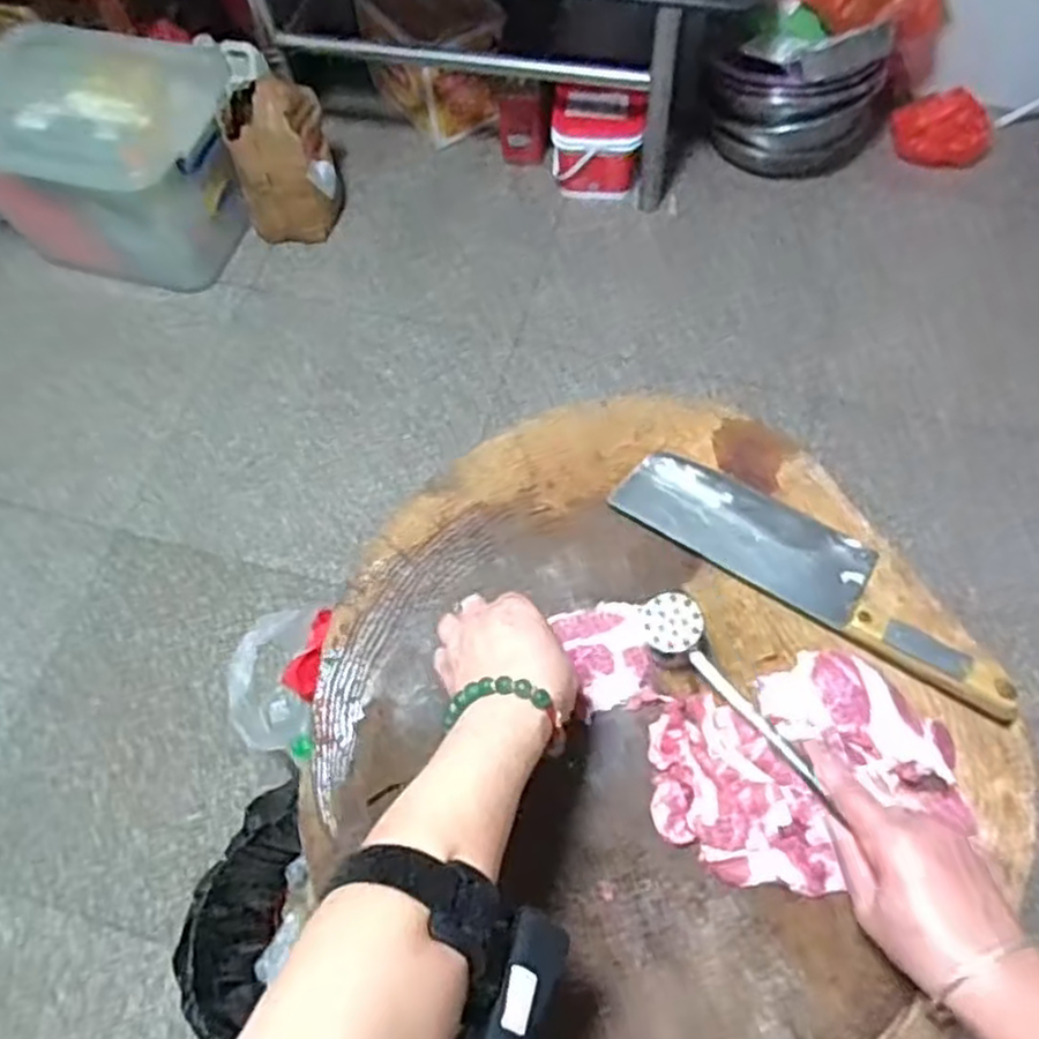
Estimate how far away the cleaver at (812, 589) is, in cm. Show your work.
Opposite edges: (628, 474), (1014, 685)
Actual span ≈ 30.8 cm
Span in pixels = √((1014 - 628)² + (685 - 474)²) = 440 px
Focal length ≈ 830 px
Depth = focal length × actual span / span in pixels = 830 × 30.8 / 440 = 58.1 cm
